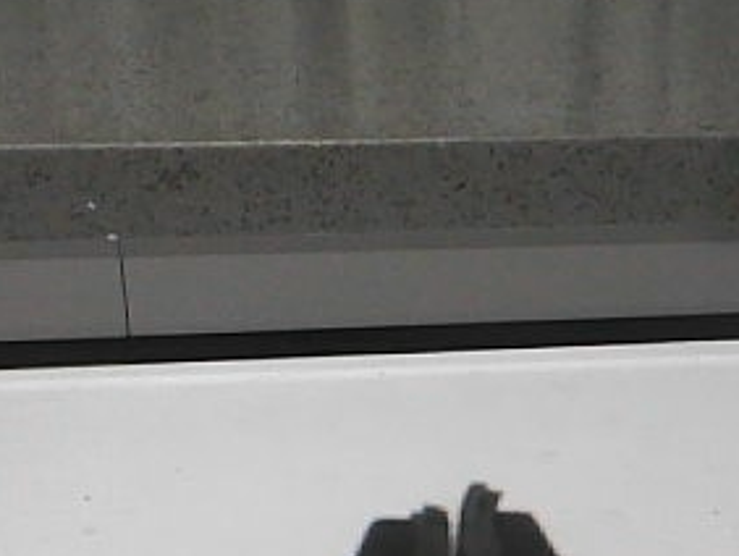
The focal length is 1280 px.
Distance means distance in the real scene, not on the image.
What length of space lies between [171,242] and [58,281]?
0.164ft

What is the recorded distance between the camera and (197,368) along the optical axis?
1.748ft

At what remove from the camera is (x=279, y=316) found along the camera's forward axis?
54.4 centimetres

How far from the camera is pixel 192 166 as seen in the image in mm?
498

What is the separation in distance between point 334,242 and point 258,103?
7.1cm

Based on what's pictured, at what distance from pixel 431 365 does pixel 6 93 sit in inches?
8.35

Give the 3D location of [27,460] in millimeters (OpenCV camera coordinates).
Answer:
(-123, 66, 472)

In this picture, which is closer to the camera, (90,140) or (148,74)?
(90,140)

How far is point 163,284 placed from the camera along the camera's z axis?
530 mm

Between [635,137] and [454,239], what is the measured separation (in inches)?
3.30

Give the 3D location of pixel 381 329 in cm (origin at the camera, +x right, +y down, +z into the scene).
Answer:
(0.5, 2.2, 55.1)

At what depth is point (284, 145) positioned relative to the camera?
497 millimetres

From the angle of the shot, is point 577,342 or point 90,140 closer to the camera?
point 90,140

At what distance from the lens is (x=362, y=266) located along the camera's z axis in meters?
0.534

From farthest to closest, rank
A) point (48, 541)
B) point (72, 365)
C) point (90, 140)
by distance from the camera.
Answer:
point (72, 365), point (90, 140), point (48, 541)

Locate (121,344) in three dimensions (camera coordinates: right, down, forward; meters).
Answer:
(-0.104, 0.028, 0.549)

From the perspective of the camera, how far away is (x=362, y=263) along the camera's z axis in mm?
533

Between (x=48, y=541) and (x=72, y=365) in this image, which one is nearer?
(x=48, y=541)

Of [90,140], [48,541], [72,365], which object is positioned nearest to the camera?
[48,541]

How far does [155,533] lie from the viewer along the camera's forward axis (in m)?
0.430

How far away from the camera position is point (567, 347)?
0.547 meters

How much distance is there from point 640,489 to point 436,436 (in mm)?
80

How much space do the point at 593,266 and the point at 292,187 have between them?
13.0 centimetres
